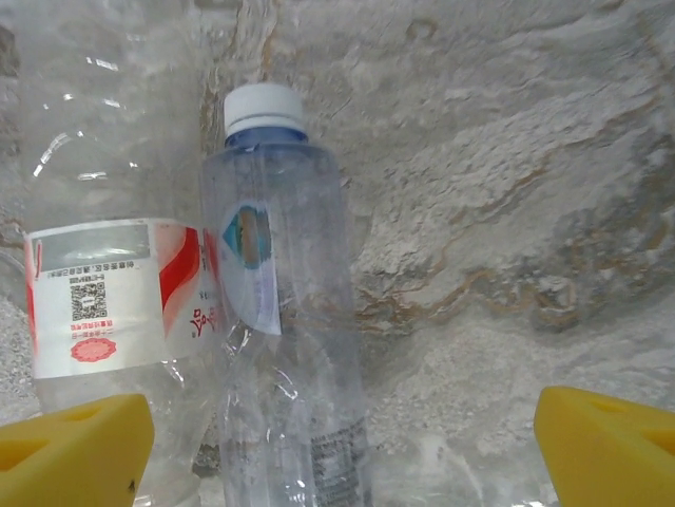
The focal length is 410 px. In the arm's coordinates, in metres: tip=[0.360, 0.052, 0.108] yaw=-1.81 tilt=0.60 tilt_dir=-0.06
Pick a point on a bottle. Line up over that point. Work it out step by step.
Bottle: pixel (306, 363)
Where the gripper would land: (366, 362)
Gap right in the image ~ -0.027 m
Gap up in the image ~ 0.000 m
Image right, in the arm's axes = (cos(yaw), sin(yaw)) = (cos(-1.81), sin(-1.81)) = (-0.237, -0.972)
Image up, in the arm's axes = (-sin(yaw), cos(yaw)) = (0.972, -0.237)
Move = gap right * image right + gap up * image up = -0.027 * (-0.237, -0.972) + 0.000 * (0.972, -0.237) = (0.006, 0.026) m
Target = tip + move = (0.360, 0.052) + (0.006, 0.026) = (0.366, 0.078) m
Distance to move = sqrt(0.006**2 + 0.026**2) = 0.027 m
Lined up before the move (within 0.02 m)? 0.027 >= 0.02, so no
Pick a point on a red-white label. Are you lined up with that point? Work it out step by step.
Red-white label: pixel (122, 295)
Where the gripper would land: (366, 362)
Gap right in the image ~ -0.075 m
Gap up in the image ~ 0.028 m
Image right, in the arm's axes = (cos(yaw), sin(yaw)) = (cos(-1.81), sin(-1.81)) = (-0.237, -0.972)
Image up, in the arm's axes = (-sin(yaw), cos(yaw)) = (0.972, -0.237)
Move = gap right * image right + gap up * image up = -0.075 * (-0.237, -0.972) + 0.028 * (0.972, -0.237) = (0.045, 0.066) m
Target = tip + move = (0.360, 0.052) + (0.045, 0.066) = (0.405, 0.118) m
Distance to move = sqrt(0.045**2 + 0.066**2) = 0.080 m
Lined up (within 0.02 m)? 0.080 >= 0.02, so no
